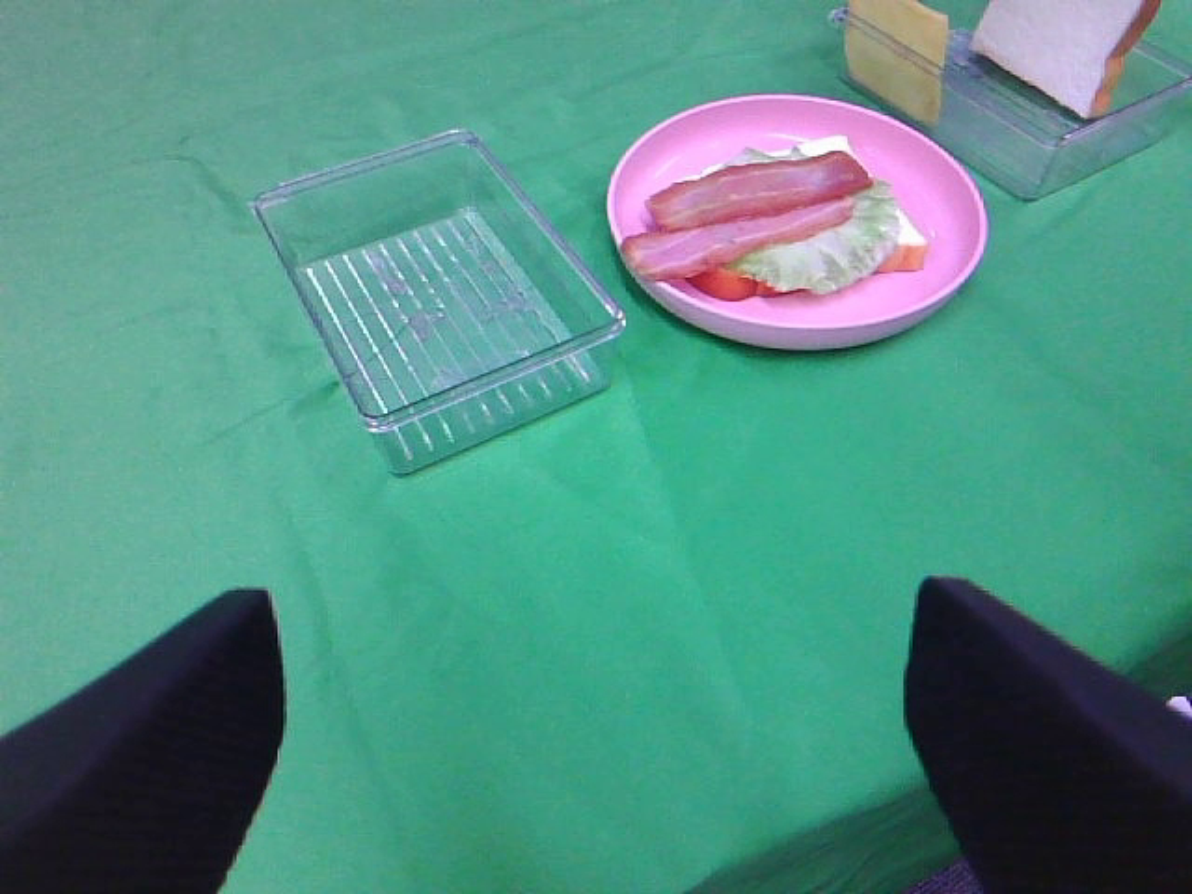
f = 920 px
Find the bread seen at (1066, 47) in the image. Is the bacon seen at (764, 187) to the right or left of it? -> left
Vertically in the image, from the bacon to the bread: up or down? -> up
